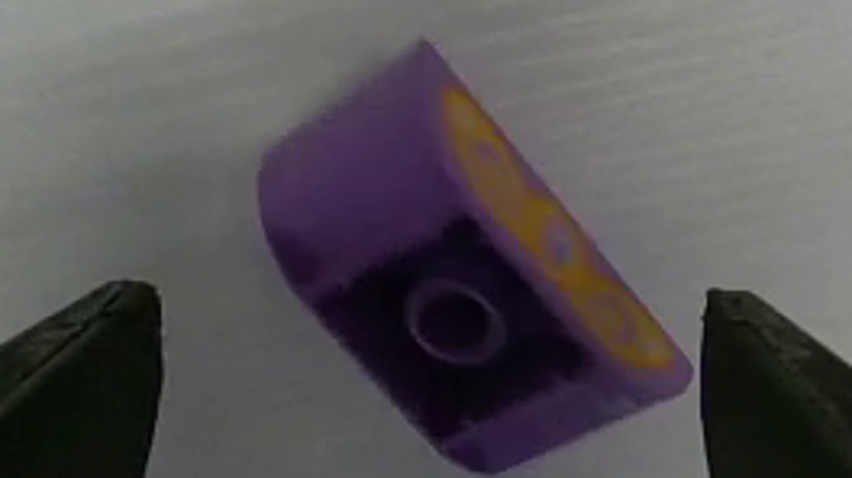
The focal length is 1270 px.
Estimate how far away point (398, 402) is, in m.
0.181
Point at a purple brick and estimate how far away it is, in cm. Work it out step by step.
Position in the image: (417, 234)
Opposite edges: (321, 116), (580, 434)
Span in the image = √((580 − 321)² + (434 − 116)²) = 410 px
True span ≈ 5.8 cm
Depth = focal length × true span / span in the image = 1270 × 5.8 / 410 = 18.0 cm
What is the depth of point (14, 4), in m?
0.185
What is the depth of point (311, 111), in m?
0.195
